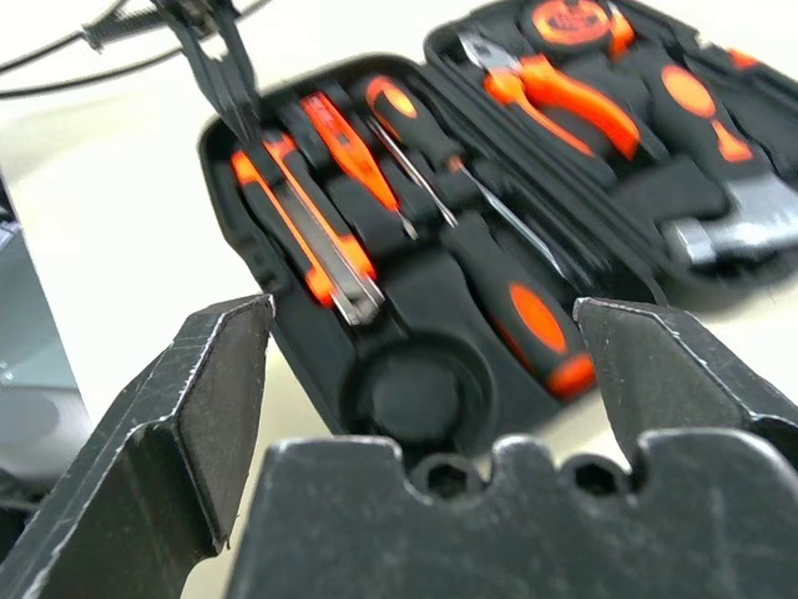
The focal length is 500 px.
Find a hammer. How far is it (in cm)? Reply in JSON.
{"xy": [691, 121], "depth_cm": 23.2}
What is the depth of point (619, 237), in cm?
20.2
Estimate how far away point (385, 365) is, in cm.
19.1
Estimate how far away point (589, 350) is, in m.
0.097
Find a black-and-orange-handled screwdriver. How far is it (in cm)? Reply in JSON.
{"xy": [292, 206], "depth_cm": 23.3}
